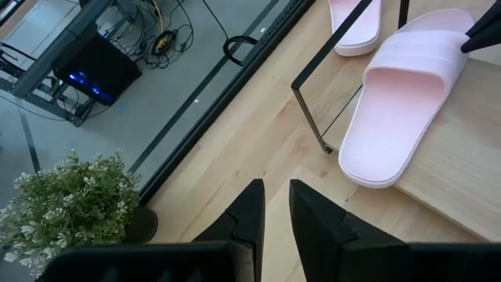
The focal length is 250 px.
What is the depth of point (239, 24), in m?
2.04
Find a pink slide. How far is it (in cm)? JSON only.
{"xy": [415, 67], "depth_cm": 28.5}
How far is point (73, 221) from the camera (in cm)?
31.3
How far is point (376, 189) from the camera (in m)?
0.35
